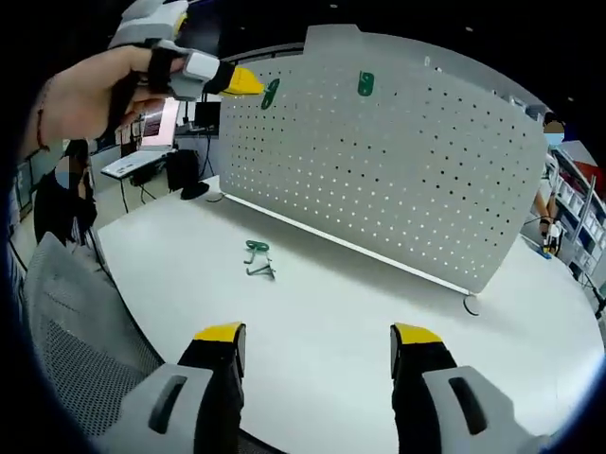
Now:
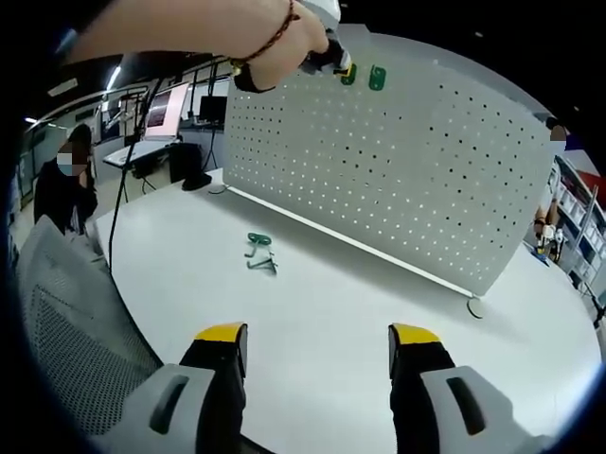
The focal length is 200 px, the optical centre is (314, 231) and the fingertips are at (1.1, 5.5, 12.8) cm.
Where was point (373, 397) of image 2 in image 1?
[373, 395]
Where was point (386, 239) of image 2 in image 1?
[382, 242]
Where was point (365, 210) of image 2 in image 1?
[360, 214]
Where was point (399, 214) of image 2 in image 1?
[392, 216]
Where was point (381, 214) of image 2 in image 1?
[375, 217]
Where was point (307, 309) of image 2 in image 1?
[305, 312]
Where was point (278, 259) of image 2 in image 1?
[276, 264]
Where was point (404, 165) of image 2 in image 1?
[396, 167]
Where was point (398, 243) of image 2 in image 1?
[393, 245]
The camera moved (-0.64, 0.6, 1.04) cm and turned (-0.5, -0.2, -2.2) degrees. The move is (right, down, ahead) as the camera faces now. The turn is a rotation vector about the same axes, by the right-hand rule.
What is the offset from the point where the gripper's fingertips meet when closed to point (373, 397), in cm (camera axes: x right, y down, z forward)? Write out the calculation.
Match in image 1: (373, 395)
Lens distortion: too large to triangulate
Estimated depth ≈ 15.5 cm
Right of the camera ≈ 6.5 cm
Down from the camera ≈ 18.1 cm
Offset = (right, down, depth) - fingertips = (6.5, 18.1, 15.5) - (1.1, 5.5, 12.8) = (5.4, 12.6, 2.7) cm
Would the fingertips close on that exact spot? no
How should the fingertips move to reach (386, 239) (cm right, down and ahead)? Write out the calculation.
Match in image 1: (382, 242)
Lens distortion: small
Corrected for the turn = (382, 242) rotated by (0.5, 0.2, 2.2) degrees = (382, 243)
Shift in x = 382 - 386 = -4 px, too small to triangulate
Estimated depth ≈ 35.8 cm
Right of the camera ≈ 13.6 cm
Down from the camera ≈ 1.5 cm
Offset = (right, down, depth) - fingertips = (13.6, 1.5, 35.8) - (1.1, 5.5, 12.8) = (12.5, -4.0, 23.0) cm
Would the fingertips close on that exact spot? no
